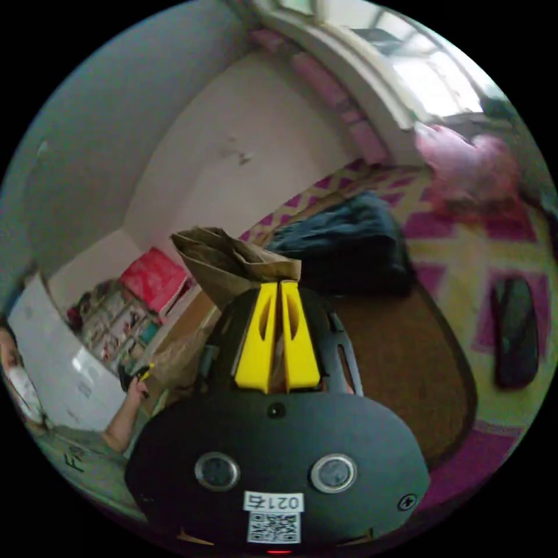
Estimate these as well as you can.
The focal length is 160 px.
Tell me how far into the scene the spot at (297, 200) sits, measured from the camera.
approx. 1.767 m

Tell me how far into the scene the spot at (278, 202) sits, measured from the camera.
approx. 1.852 m

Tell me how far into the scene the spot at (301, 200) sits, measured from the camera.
approx. 1.754 m

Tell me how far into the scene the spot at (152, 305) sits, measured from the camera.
approx. 2.273 m

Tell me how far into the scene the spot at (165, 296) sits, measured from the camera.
approx. 2.469 m

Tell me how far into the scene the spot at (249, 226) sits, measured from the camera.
approx. 2.118 m

